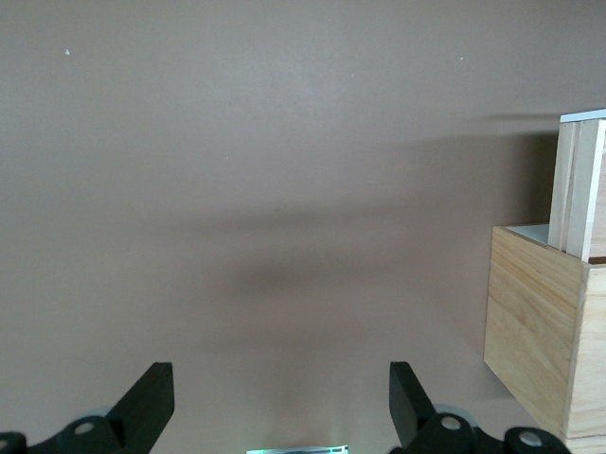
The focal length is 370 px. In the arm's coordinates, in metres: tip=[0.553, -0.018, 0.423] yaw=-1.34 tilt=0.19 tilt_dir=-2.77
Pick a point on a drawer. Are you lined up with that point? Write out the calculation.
Drawer: pixel (579, 184)
Spot straight below the gripper: (291, 197)
Offset right in the image: about 0.347 m
Offset up in the image: about 0.034 m
Image right, in the arm's axes = (cos(yaw), sin(yaw)) = (cos(-1.34), sin(-1.34)) = (0.229, -0.973)
Image up, in the arm's axes = (-sin(yaw), cos(yaw)) = (0.973, 0.229)
Move = offset right * image right + offset up * image up = 0.347 * (0.229, -0.973) + 0.034 * (0.973, 0.229) = (0.113, -0.330) m
Goal = tip + move = (0.553, -0.018) + (0.113, -0.330) = (0.666, -0.348) m
Length of the move = sqrt(0.113^2 + (-0.330)^2) = 0.349 m
Lined up (within 0.02 m)? 0.349 >= 0.02, so no
